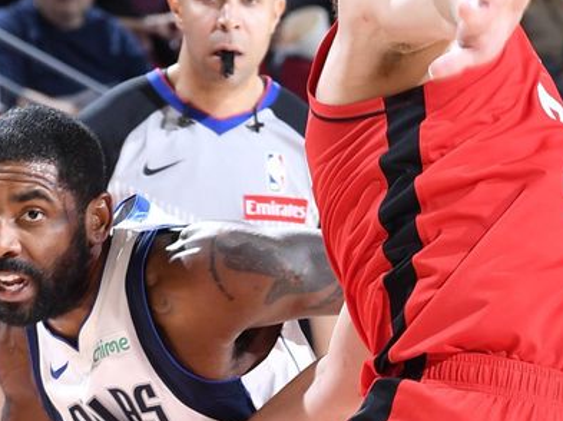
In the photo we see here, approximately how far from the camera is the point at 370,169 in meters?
5.60

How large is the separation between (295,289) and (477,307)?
1.39m

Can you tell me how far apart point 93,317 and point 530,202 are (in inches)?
65.9

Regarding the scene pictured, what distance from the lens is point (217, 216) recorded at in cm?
973

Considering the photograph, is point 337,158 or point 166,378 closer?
point 337,158

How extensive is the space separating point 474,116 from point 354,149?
25cm

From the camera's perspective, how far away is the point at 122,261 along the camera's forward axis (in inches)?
276

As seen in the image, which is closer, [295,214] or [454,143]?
[454,143]

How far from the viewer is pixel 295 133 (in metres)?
10.0

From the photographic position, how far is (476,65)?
5268 mm

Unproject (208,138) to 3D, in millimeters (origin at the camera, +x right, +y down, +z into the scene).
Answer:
(-194, -192, 9859)

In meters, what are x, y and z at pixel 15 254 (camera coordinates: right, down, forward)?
(-0.49, 0.08, 6.76)

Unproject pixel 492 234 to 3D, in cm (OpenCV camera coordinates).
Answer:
(31, 3, 545)

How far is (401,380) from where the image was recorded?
552 centimetres

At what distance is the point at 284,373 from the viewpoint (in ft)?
24.6

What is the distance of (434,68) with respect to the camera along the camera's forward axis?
5262 millimetres

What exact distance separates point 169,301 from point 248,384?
14.4 inches

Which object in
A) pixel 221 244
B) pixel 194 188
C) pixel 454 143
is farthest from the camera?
pixel 194 188

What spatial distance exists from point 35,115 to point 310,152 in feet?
4.28

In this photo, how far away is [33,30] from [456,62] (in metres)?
11.6

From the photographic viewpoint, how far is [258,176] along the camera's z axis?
9.80 m

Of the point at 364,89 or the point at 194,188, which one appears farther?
the point at 194,188

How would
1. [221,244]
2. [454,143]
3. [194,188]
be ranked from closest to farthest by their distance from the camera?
[454,143], [221,244], [194,188]
